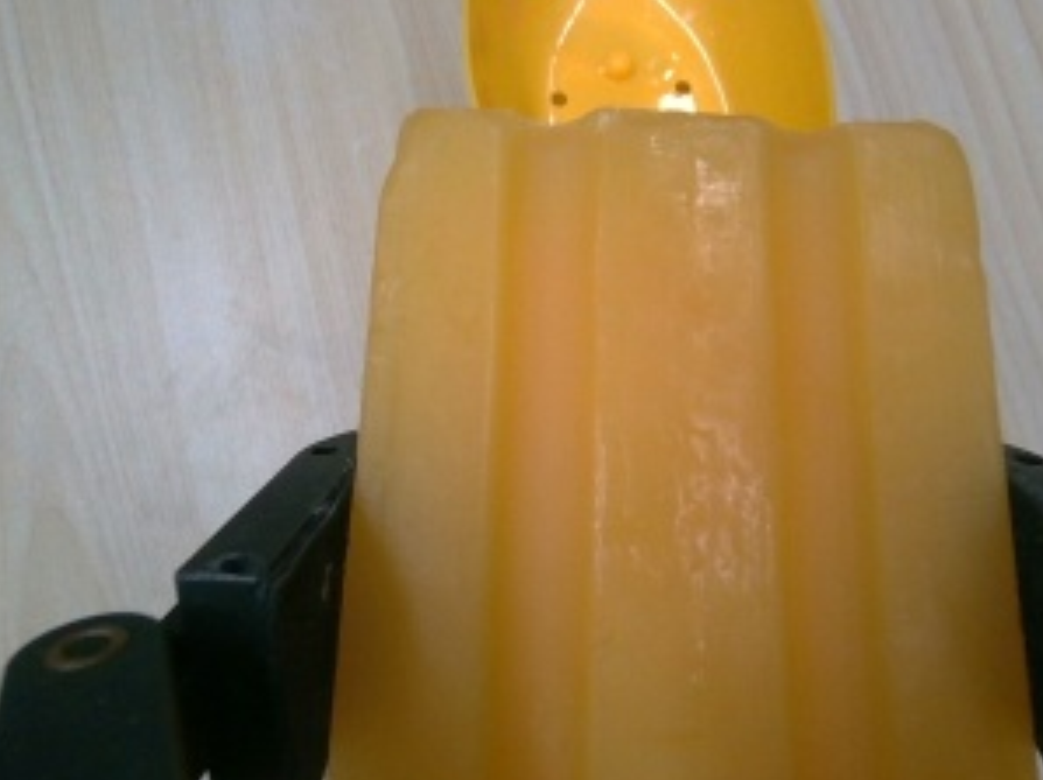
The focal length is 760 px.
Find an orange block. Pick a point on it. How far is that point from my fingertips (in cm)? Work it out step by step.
Where the fingertips would meet: at (646, 460), depth ≈ 11.2 cm
Orange block: at (687, 470), depth ≈ 7.7 cm
Forward = object depth - fingertip depth = 7.7 - 11.2 = -3.5 cm
Right of the fingertips ≈ 0.1 cm
Down from the fingertips ≈ -0.1 cm
Total distance = √(forward² + right² + down²) = √((-3.5)² + 0.1² + (-0.1)²) = 3.5 cm
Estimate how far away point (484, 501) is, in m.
0.078
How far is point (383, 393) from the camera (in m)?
0.080
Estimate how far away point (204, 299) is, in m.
0.205
